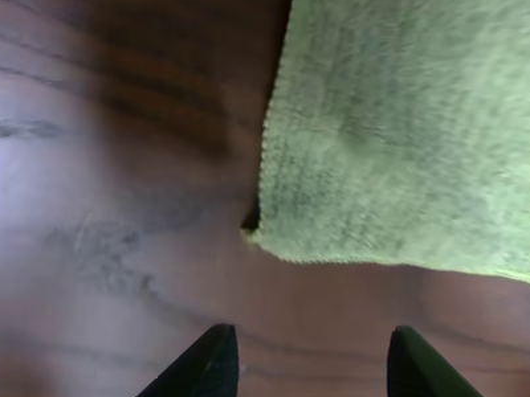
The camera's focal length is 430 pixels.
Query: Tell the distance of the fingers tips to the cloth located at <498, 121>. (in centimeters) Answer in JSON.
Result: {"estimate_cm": 11.0}
